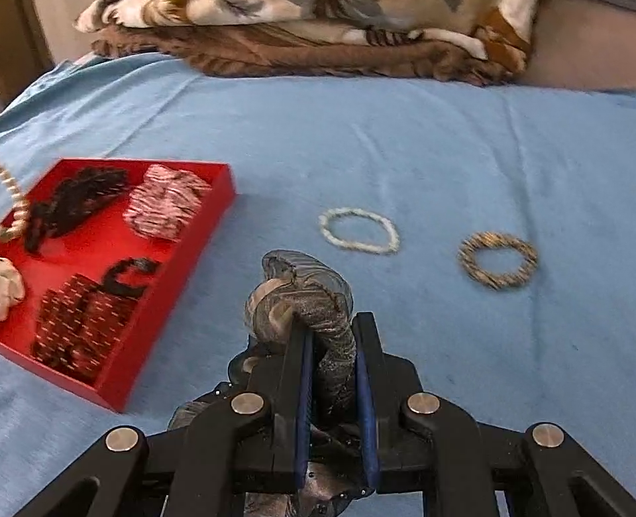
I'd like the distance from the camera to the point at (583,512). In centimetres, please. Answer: 5.1 cm
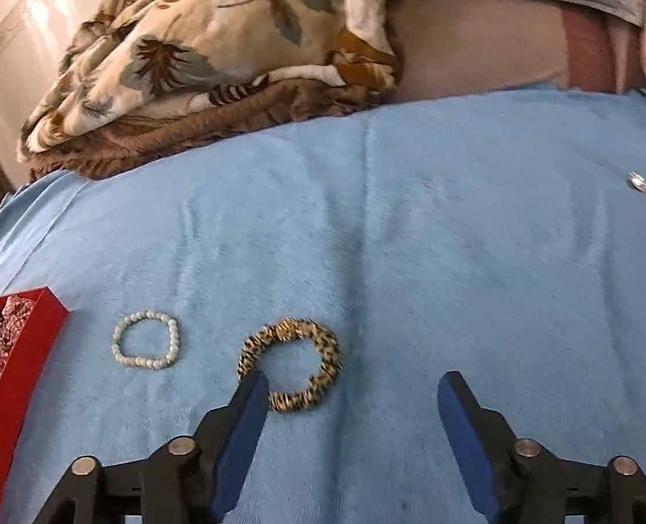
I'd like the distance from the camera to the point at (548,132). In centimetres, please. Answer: 29.2 cm
